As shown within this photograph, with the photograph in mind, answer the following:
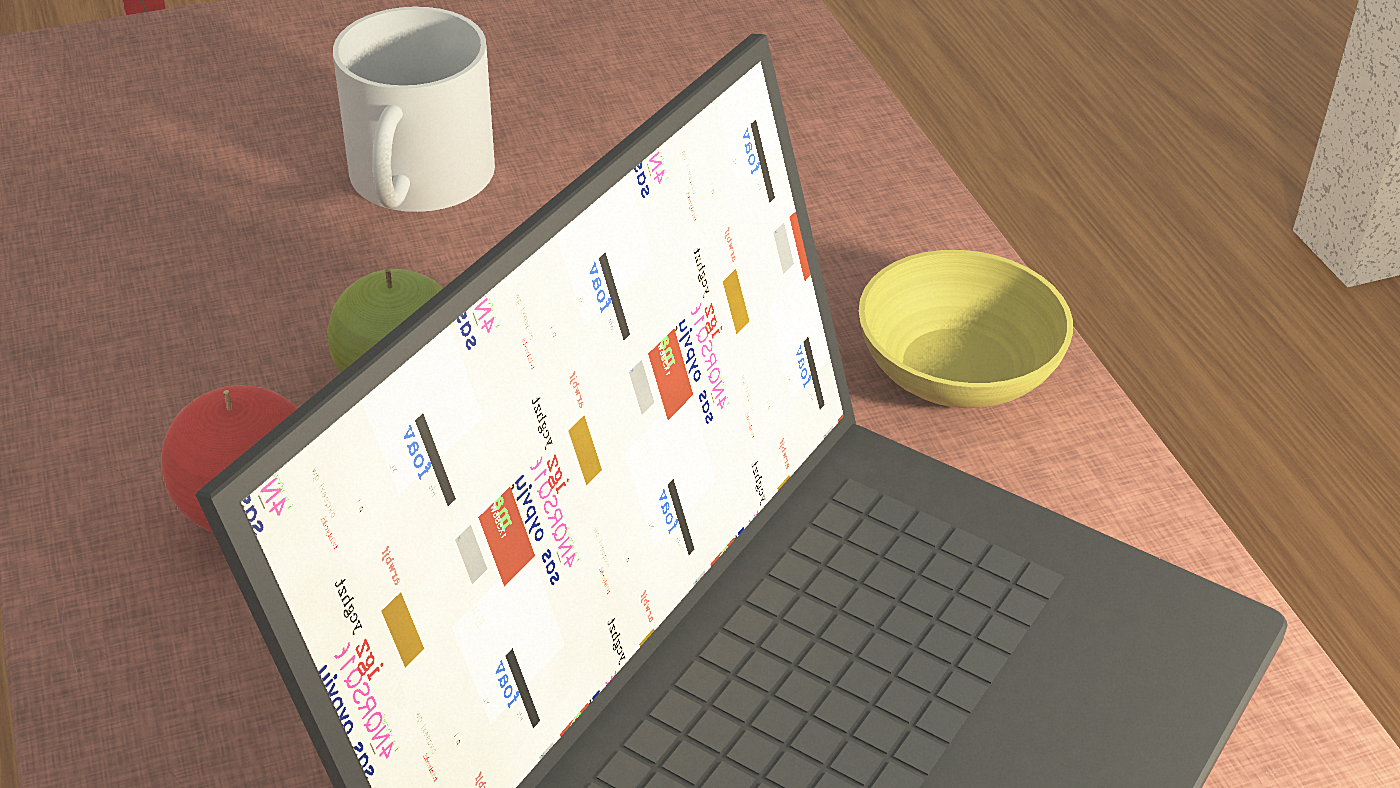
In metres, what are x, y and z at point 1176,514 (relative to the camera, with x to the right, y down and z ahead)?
(0.226, 0.057, 0.891)

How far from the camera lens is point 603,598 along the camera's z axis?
0.773 meters

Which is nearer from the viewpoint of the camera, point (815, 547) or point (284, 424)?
point (284, 424)

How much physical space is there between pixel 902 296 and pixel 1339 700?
11.86 inches

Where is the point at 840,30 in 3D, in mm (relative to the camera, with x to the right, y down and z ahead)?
(90, -234, 1207)

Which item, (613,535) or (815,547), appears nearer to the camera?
(613,535)

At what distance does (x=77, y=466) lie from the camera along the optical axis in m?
0.903

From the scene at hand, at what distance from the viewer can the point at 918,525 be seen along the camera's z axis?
865 mm

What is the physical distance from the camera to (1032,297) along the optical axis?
0.968 metres

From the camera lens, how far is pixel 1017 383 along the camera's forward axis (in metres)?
0.904

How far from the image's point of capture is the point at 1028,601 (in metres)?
0.831

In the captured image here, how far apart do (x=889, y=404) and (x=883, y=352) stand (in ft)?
0.123

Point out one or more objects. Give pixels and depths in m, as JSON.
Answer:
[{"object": "bowl", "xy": [964, 327], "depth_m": 0.983}]

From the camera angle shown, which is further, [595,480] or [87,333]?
[87,333]

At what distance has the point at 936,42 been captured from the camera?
2702 mm

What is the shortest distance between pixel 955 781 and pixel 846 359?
10.79 inches

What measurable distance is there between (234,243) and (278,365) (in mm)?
109

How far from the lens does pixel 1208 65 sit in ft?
8.753
